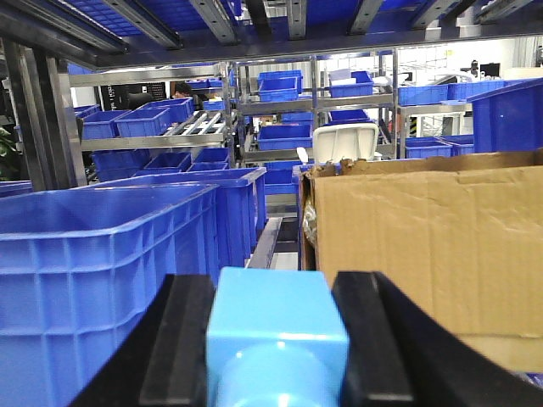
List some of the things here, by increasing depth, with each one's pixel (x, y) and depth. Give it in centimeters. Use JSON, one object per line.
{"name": "large blue plastic bin", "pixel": [80, 268], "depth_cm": 32.2}
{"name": "cardboard box", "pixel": [461, 236], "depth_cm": 39.4}
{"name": "blue plastic crate", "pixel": [241, 213], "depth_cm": 75.5}
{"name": "large blue plastic bin", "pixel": [510, 118], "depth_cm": 89.9}

